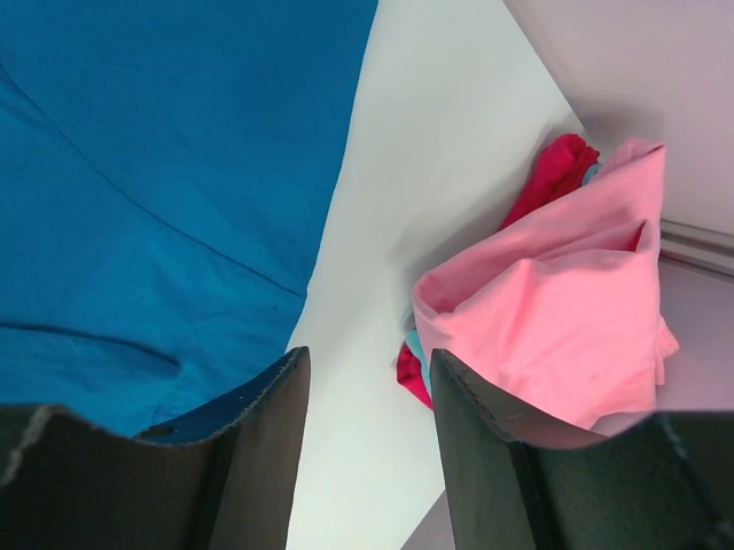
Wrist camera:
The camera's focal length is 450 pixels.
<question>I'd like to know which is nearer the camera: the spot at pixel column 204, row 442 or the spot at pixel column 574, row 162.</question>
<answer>The spot at pixel column 204, row 442.</answer>
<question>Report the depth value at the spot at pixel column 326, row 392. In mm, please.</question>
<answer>Approx. 331 mm.</answer>
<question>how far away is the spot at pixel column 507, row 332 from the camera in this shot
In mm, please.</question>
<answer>Approx. 301 mm.</answer>
